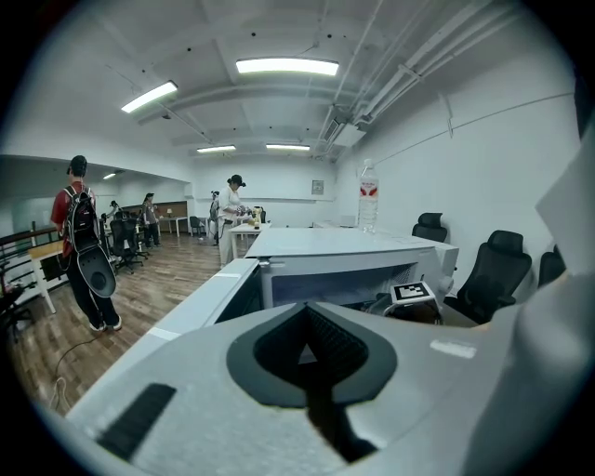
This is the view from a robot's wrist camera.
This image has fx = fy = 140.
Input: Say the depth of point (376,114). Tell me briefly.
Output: Close to 1.78 metres.
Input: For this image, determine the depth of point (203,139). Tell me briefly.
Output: Depth: 3.61 metres.
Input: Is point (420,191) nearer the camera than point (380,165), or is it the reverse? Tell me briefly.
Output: Point (420,191), I think.
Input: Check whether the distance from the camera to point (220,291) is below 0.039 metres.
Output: no
